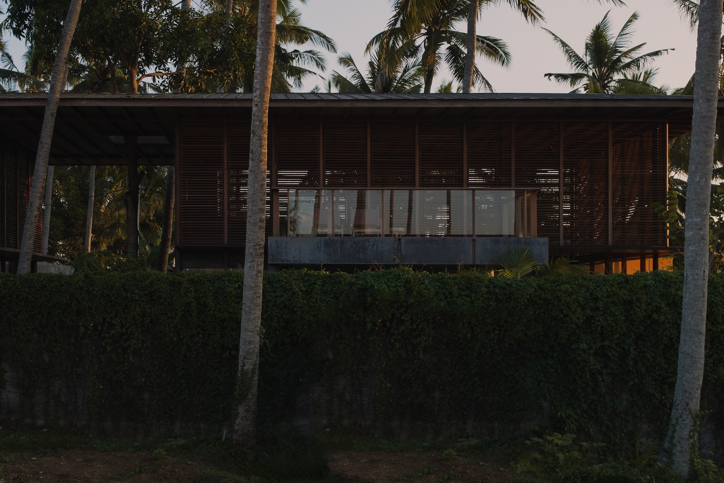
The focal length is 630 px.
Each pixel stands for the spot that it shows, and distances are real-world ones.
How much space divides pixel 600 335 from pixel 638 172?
24.3 ft

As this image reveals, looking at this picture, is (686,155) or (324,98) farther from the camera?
(686,155)

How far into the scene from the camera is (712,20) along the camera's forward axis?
854 centimetres

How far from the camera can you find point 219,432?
395 inches

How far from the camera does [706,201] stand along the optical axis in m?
8.55

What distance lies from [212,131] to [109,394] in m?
7.35

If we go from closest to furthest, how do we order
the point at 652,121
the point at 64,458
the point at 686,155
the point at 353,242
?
the point at 64,458 < the point at 353,242 < the point at 652,121 < the point at 686,155

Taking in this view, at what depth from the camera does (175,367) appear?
399 inches

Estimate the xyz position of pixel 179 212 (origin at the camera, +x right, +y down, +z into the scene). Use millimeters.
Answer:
(-4385, -704, 15077)

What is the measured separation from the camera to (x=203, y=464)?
29.6ft

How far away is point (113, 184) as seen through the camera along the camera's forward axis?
36802 mm

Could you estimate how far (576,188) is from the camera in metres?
15.5

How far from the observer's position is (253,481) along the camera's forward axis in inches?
336

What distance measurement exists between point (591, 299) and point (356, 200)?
5238mm

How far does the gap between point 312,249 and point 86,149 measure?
10035 millimetres

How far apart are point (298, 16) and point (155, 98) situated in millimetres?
18460

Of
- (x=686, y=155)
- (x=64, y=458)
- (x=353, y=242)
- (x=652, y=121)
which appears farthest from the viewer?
(x=686, y=155)

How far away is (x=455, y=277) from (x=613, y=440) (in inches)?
135

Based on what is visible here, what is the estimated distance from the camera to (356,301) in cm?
991

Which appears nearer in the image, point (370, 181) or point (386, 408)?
point (386, 408)

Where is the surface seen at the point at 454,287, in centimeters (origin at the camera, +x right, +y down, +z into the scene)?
(145, 72, 980)

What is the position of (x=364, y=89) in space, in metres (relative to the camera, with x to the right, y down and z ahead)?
(0.15, -7.62, 31.49)

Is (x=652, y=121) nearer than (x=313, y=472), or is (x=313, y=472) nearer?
(x=313, y=472)
